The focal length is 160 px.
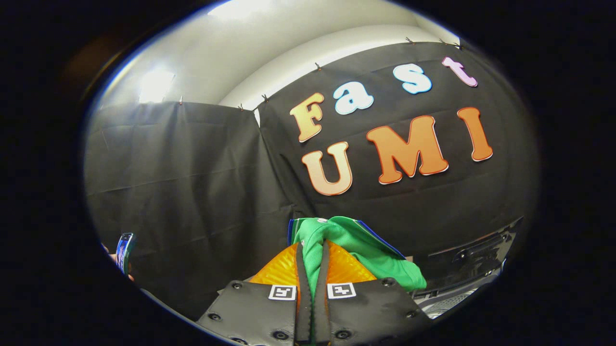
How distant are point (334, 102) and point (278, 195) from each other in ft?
2.585

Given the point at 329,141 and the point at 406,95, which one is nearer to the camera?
the point at 406,95

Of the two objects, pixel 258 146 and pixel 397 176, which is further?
pixel 258 146

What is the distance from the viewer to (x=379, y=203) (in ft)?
2.540

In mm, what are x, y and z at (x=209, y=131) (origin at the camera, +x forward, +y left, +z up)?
(750, 629, 313)

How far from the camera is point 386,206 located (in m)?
0.756

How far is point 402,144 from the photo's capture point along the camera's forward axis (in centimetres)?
66.9

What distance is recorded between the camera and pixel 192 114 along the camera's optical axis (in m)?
0.646

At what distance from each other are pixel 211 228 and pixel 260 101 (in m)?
1.239

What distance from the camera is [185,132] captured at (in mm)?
602

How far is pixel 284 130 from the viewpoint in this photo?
3.561 feet

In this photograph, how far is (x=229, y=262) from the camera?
23.53 inches

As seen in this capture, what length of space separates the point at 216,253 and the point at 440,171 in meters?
1.208

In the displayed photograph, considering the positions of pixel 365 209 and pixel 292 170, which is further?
pixel 292 170

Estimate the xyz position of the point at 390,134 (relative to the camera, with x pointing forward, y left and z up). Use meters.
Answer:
(0.695, -0.396, 0.246)

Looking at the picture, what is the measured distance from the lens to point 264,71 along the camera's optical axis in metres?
1.179

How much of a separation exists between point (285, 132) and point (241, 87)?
108.2 cm
